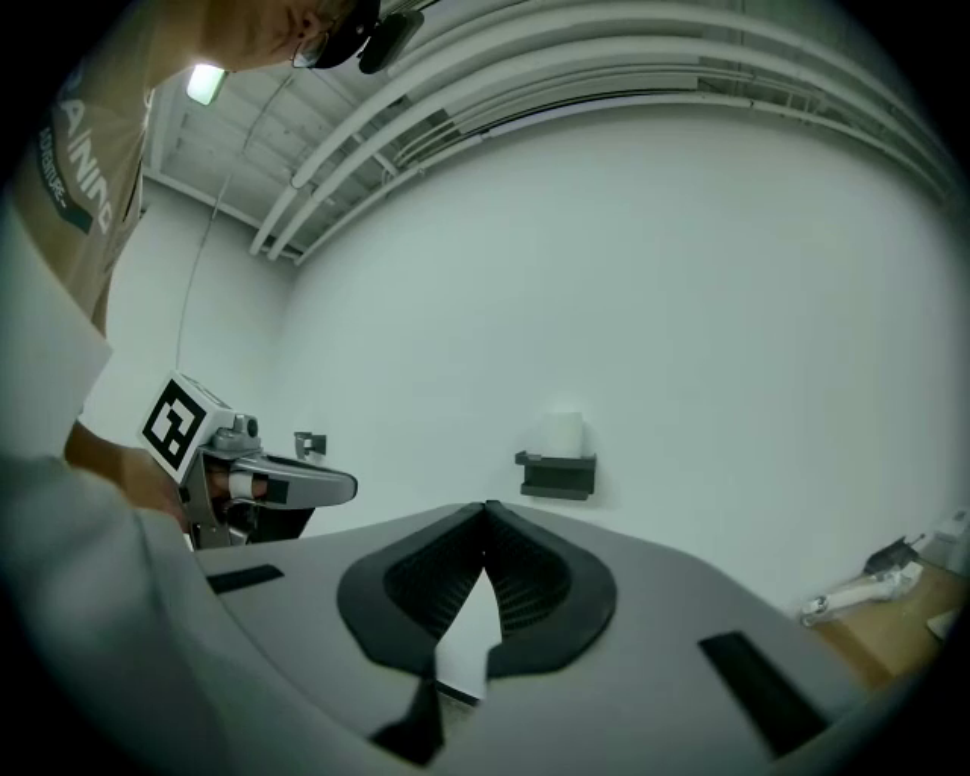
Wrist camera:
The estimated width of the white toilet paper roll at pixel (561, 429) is 0.090 metres.
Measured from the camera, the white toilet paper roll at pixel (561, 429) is 0.461 metres away.
